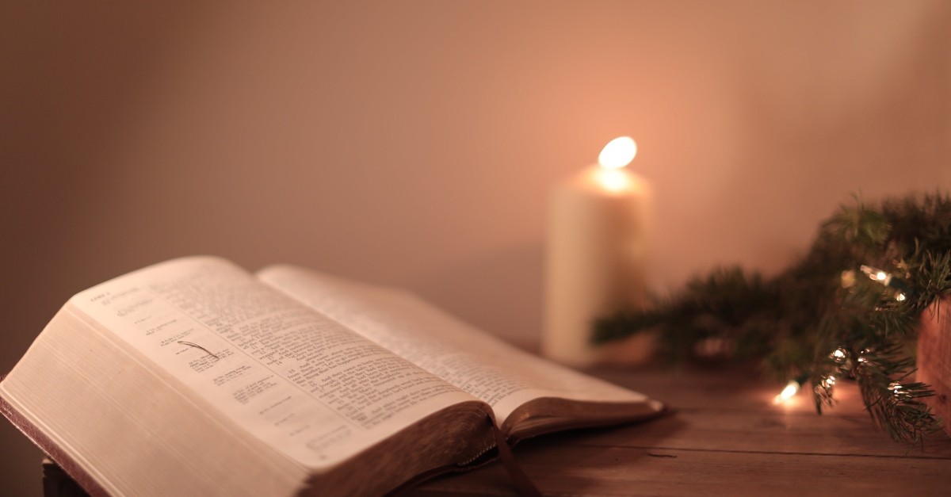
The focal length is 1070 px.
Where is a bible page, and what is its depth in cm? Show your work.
Pixel: (265, 357)
Opposite edges: (90, 288), (472, 400)
Size in pixels = √((472 - 90)² + (400 - 288)²) = 398 px
Physical size ≈ 20.7 cm
Depth = focal length × physical size / size in pixels = 1070 × 20.7 / 398 = 55.7 cm
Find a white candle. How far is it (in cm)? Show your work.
Pixel: (595, 252)
Opposite edges: (569, 363), (622, 138)
Size in pixels = √((622 - 569)² + (363 - 138)²) = 231 px
Physical size ≈ 16.6 cm
Depth = focal length × physical size / size in pixels = 1070 × 16.6 / 231 = 76.9 cm
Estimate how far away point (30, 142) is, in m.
0.860
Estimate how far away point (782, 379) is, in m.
0.703
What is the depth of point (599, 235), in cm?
76.3
